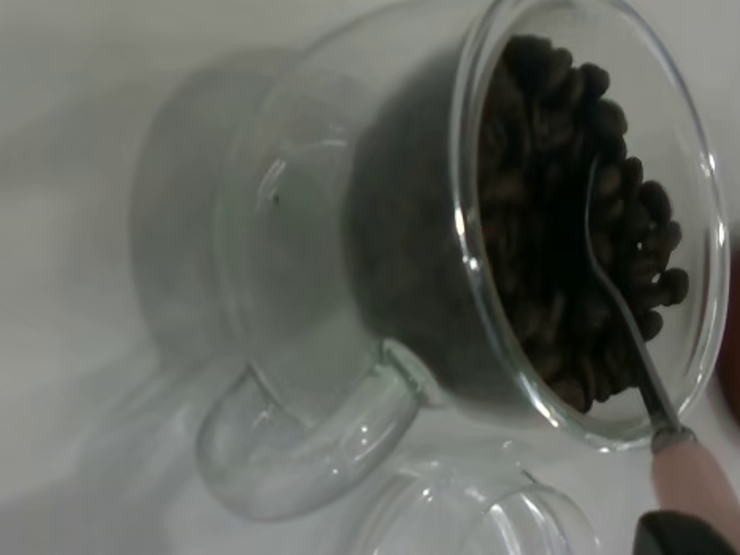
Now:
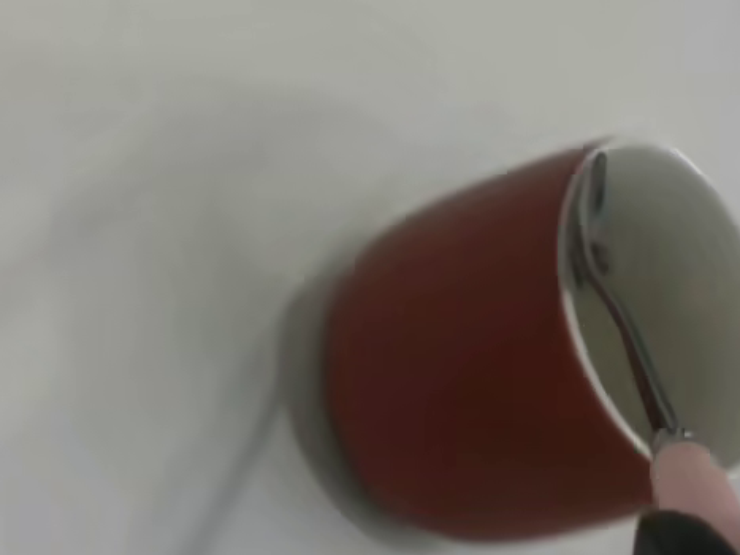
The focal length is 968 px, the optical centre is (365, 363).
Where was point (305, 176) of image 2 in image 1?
[731, 177]
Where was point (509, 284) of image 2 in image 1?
out of view
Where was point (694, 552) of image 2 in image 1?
on the gripper
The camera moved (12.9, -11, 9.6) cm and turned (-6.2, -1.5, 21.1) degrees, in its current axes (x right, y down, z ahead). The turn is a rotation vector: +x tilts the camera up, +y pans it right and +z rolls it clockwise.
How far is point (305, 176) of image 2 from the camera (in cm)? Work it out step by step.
Match in image 1: (731, 177)
Lens distortion: small
Corrected for the turn = (731, 177) rotated by (6.2, 1.5, -21.1) degrees = (657, -65)
Shift in x = 657 - 305 = 352 px
Pixels from centre = 657 - 365 = 292 px
Depth = (focal length * move right - pixels from centre * move ahead) / shift = (968 * 12.9 - 292 * 9.6) / 352 = (12487.2 - 2803.2) / 352 = 9684 / 352 = 27.5 cm
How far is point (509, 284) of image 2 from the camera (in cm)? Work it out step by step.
Match in image 1: out of view, so can't triangulate
Estimated depth ≈ 20.3 cm
